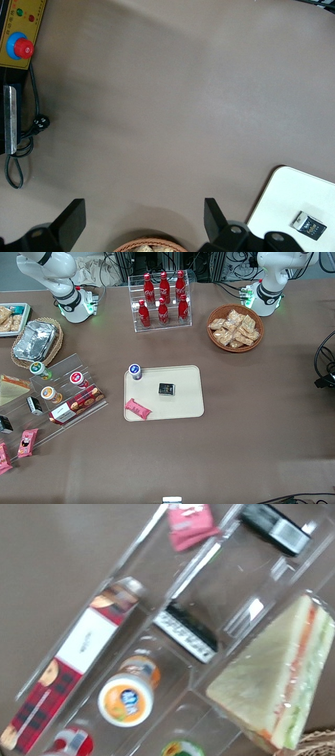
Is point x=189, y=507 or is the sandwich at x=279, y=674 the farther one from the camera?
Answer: point x=189, y=507
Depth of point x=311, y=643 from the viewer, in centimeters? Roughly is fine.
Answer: 33
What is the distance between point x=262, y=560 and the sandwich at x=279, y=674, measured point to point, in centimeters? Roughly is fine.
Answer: 24
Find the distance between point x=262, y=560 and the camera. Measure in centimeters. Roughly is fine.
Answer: 50
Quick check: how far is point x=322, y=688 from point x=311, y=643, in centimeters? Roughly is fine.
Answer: 23
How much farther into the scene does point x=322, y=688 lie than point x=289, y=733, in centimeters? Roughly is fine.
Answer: 24
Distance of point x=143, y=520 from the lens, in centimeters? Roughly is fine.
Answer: 51
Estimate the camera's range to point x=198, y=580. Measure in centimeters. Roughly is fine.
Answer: 52
